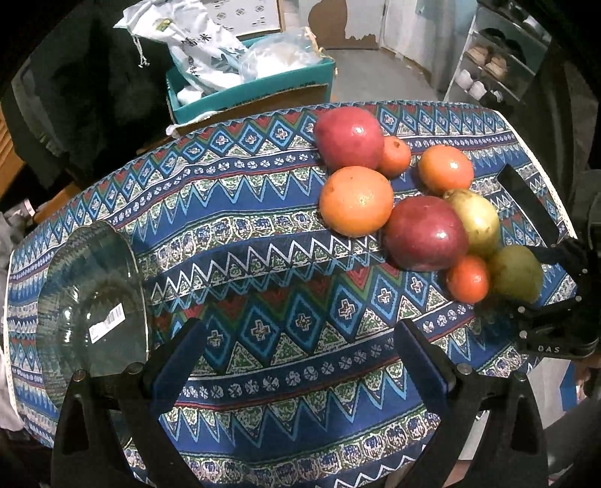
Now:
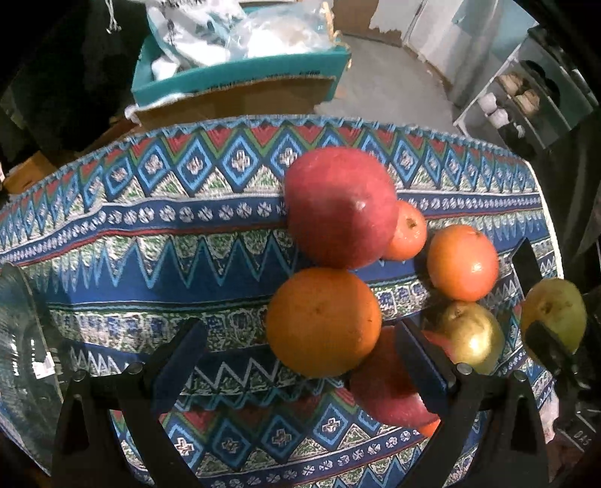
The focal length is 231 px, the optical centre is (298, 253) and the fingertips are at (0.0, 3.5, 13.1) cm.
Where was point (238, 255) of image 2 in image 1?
[292, 182]
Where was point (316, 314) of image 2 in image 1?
[351, 180]
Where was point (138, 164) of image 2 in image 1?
[209, 142]
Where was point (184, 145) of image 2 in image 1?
[240, 129]
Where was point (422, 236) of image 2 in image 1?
[407, 152]
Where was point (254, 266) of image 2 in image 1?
[304, 187]
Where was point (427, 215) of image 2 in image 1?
[414, 151]
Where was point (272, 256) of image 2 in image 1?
[314, 181]
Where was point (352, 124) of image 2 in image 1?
[347, 104]
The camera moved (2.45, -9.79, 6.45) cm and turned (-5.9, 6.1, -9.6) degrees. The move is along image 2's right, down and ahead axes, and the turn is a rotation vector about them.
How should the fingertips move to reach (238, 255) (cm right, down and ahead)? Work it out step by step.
Match in image 1: (292, 182)
Lens distortion: small
Without the rotation = (292, 182) rotated by (5.9, -6.1, 9.6) degrees = (281, 152)
Shift in y = 152 - 255 = -103 px
Pixels from centre = 152 - 253 = -101 px
Depth = (focal length * move down - pixels from centre * move ahead) / shift = (231 * (-9.79) - (-101) * 6.45) / (-103) = (-2261.49 - (-651.45)) / (-103) = -1610.04 / (-103) = 15.6 cm
Right of the camera: about -4.2 cm
Down from the camera: about 0.1 cm
From the fingertips = (right, down, depth) - fingertips = (-4.2, 0.1, 15.6) - (0.0, 3.5, 13.1) = (-4.2, -3.4, 2.5) cm
If I closed now, would that point be between the fingertips? no
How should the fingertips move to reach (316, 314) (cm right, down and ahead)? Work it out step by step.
Match in image 1: (351, 180)
Lens distortion: small
Without the rotation = (351, 180) rotated by (5.9, -6.1, 9.6) degrees = (341, 163)
Shift in y = 163 - 314 = -151 px
Pixels from centre = 163 - 253 = -90 px
Depth = (focal length * move down - pixels from centre * move ahead) / shift = (231 * (-9.79) - (-90) * 6.45) / (-151) = (-2261.49 - (-580.5)) / (-151) = -1680.99 / (-151) = 11.1 cm
Right of the camera = (x - centre x) * depth / focal length = (316 - 298) * 11.1 / 231 = 0.9 cm
Down from the camera = (y - centre y) * depth / focal length = (314 - 253) * 11.1 / 231 = 2.9 cm
From the fingertips = (right, down, depth) - fingertips = (0.9, 2.9, 11.1) - (0.0, 3.5, 13.1) = (0.9, -0.6, -2.0) cm
If I closed now, would that point be between the fingertips? yes
